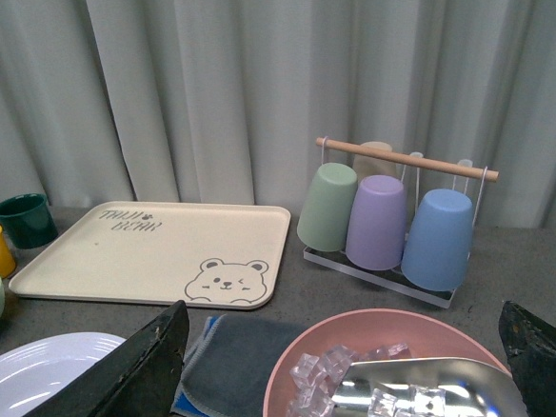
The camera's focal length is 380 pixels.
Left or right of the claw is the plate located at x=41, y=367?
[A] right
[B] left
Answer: B
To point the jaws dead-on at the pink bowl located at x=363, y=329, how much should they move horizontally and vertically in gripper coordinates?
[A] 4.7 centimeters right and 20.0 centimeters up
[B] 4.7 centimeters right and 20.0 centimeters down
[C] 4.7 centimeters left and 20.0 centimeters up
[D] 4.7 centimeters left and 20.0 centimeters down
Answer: B
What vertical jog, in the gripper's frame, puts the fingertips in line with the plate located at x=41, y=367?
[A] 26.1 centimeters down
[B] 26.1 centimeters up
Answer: A
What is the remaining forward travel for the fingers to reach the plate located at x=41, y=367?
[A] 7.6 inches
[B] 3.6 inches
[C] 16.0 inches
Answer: A
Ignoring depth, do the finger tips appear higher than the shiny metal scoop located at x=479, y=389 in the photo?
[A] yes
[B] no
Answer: A
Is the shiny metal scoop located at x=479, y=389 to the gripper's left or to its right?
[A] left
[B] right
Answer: B
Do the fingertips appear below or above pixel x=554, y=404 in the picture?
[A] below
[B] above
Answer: B
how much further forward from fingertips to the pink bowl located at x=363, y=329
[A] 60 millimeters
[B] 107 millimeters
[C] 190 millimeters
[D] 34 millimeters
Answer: C
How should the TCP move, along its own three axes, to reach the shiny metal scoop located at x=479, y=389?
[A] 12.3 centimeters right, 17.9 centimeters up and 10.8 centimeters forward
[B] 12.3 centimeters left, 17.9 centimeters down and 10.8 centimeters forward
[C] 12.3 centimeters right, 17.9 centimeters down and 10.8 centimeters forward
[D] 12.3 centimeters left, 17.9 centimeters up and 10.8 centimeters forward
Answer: C
